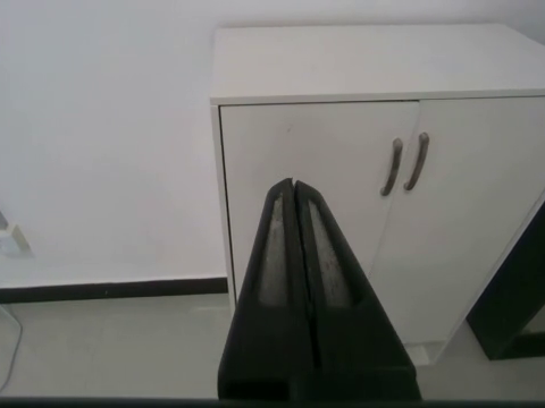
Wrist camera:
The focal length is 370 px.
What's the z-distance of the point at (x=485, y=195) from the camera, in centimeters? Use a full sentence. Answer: The point at (x=485, y=195) lies at roughly 53.2 centimetres from the camera.
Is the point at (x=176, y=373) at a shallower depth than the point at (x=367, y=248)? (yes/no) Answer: no
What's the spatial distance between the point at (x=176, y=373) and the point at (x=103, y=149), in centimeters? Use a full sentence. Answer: A string stretched from the point at (x=176, y=373) to the point at (x=103, y=149) would measure 55.0 centimetres.
